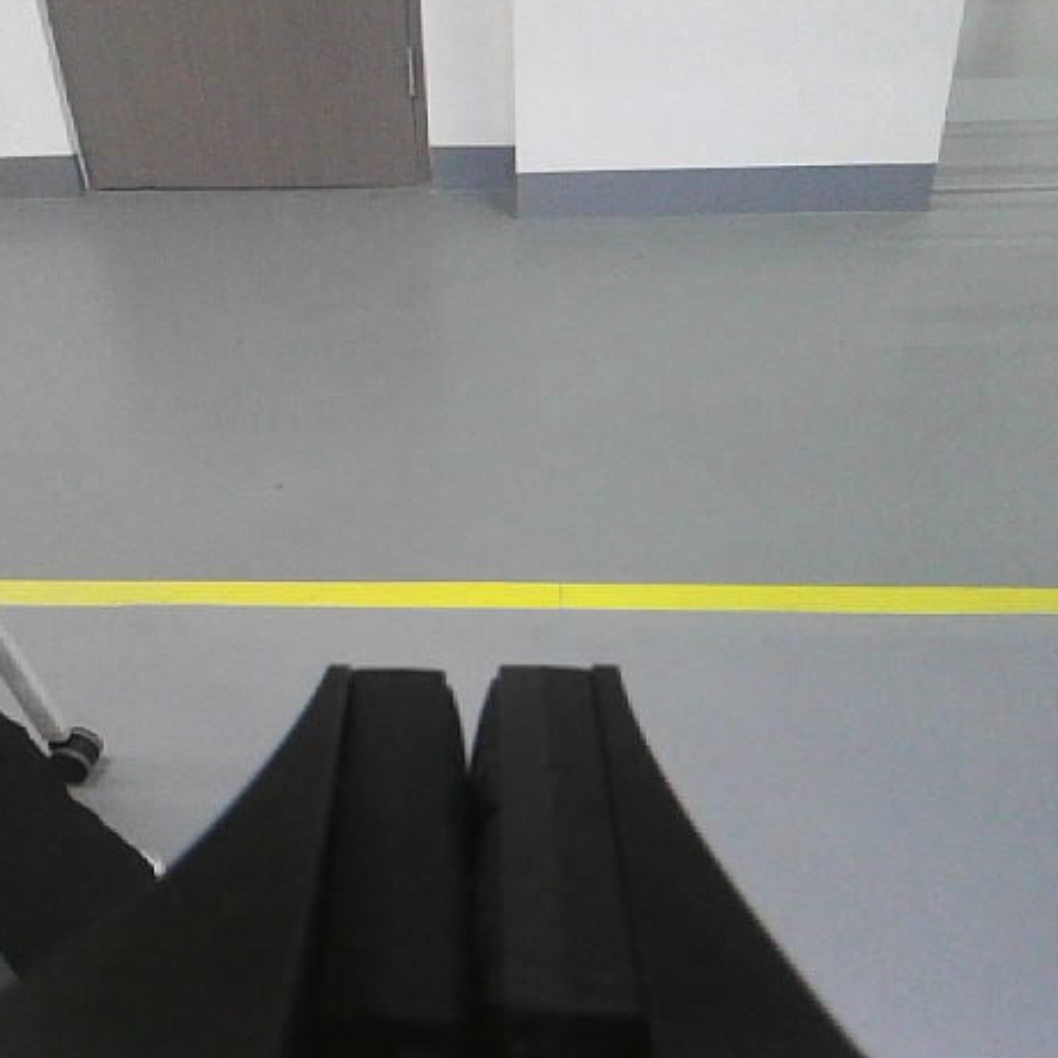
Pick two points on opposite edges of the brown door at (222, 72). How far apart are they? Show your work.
True span ≈ 91.5 cm
Edge pixels: (63, 72), (422, 72)
Span in the image = 422 - 63 = 359 px
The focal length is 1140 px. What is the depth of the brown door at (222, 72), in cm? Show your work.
Depth = focal length * true span / span in the image = 1140 * 91.5 / 359 = 290.6 cm
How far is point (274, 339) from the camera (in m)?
2.27
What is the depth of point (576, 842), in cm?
9.0
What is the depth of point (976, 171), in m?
2.74
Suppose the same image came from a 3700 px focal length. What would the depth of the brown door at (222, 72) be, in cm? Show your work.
Depth = focal length * true span / span in the image = 3700 * 91.5 / 359 = 943.0 cm
